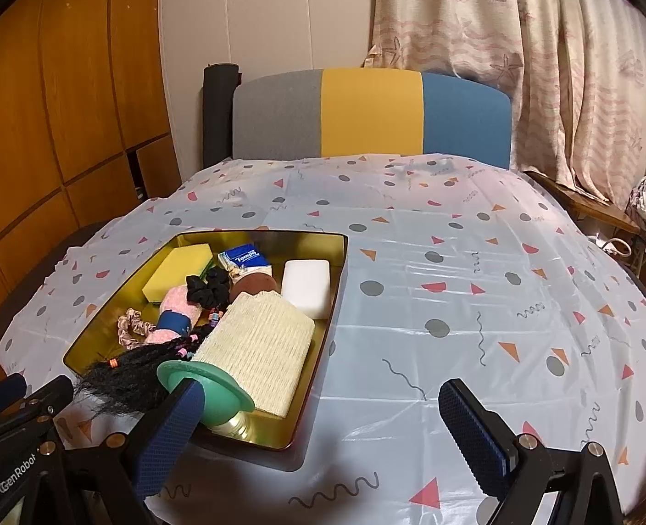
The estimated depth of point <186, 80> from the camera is 114.0 centimeters.
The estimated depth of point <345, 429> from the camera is 20.1 centimeters.
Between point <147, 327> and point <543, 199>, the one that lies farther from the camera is point <543, 199>.
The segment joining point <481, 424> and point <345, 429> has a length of 16.2 centimeters.
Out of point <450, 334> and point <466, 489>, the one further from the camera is point <450, 334>.
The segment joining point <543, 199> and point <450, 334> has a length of 64.1 centimeters.
